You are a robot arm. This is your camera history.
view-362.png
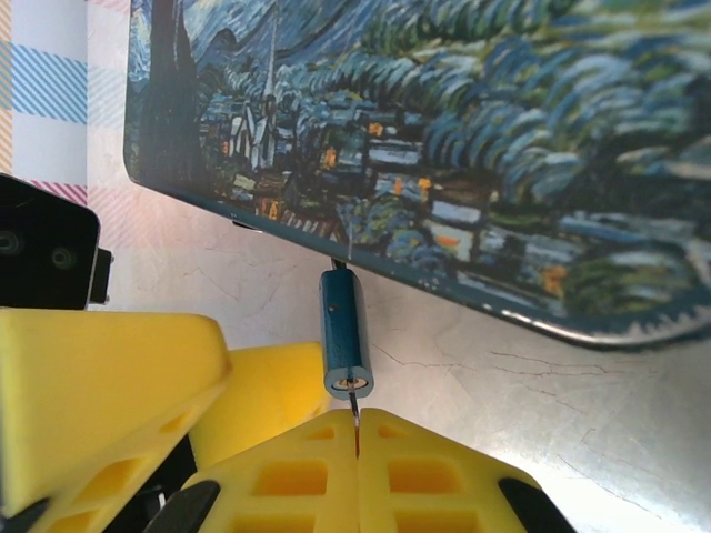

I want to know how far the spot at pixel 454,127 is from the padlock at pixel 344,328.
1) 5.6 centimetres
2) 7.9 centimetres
1)
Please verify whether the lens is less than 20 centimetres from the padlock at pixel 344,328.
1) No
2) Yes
2)
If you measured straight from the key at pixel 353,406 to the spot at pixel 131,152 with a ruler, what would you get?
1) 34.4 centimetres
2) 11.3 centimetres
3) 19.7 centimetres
2)
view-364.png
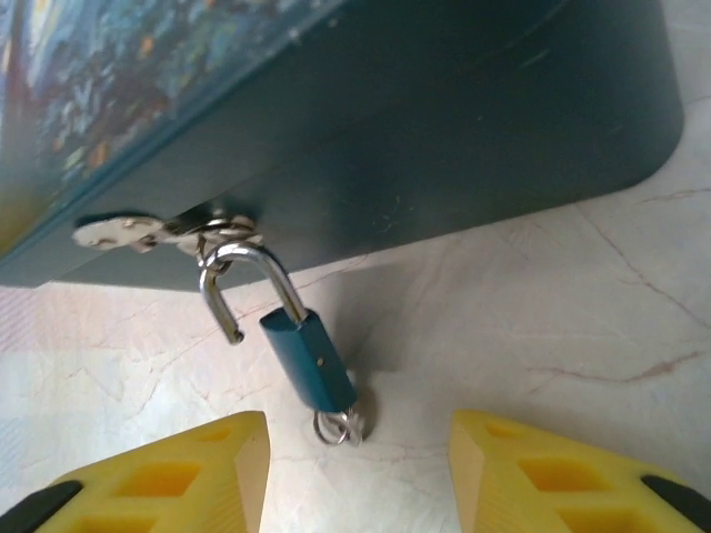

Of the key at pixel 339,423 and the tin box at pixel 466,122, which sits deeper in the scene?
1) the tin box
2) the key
2)
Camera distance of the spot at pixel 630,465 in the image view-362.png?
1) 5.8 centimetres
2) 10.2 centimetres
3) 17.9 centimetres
2)
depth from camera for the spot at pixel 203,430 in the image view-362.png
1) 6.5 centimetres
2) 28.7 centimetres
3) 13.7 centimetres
3)
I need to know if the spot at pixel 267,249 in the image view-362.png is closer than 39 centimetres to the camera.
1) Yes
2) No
1)
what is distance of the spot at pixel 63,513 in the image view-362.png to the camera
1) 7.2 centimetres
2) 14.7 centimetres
1)
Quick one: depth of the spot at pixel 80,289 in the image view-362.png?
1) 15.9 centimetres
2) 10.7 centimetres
1)
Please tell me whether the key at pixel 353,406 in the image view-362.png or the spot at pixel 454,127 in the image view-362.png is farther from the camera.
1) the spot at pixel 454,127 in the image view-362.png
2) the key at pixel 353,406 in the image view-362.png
2)
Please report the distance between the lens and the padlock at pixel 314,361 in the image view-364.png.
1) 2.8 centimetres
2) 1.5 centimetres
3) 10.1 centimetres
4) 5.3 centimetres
3)
